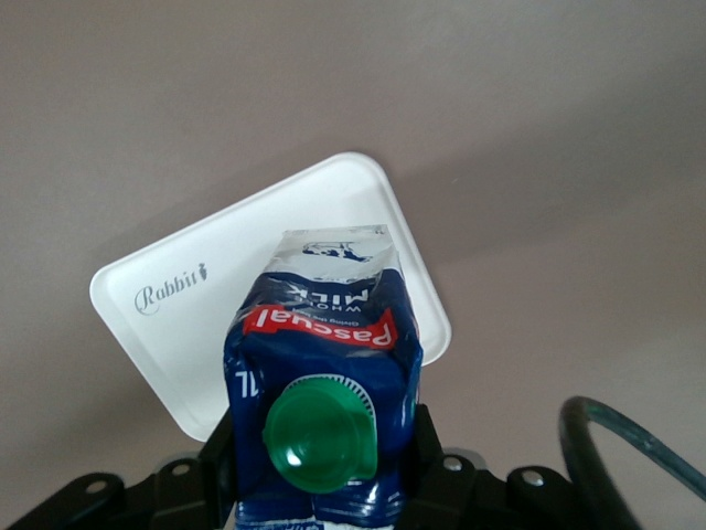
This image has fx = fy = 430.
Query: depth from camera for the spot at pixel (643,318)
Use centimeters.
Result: The distance from the camera to the spot at pixel (643,318) is 41.1 centimeters.
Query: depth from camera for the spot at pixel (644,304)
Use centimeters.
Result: The distance from the camera to the spot at pixel (644,304) is 40.7 centimeters.
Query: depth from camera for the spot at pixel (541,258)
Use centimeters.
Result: The distance from the camera to the spot at pixel (541,258) is 39.4 centimeters.
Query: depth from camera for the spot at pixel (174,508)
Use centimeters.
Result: The distance from the camera to the spot at pixel (174,508) is 9.3 centimeters.
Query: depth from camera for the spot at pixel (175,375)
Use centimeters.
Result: The distance from the camera to the spot at pixel (175,375) is 43.7 centimeters.
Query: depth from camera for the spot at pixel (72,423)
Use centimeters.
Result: The distance from the camera to the spot at pixel (72,423) is 46.5 centimeters.
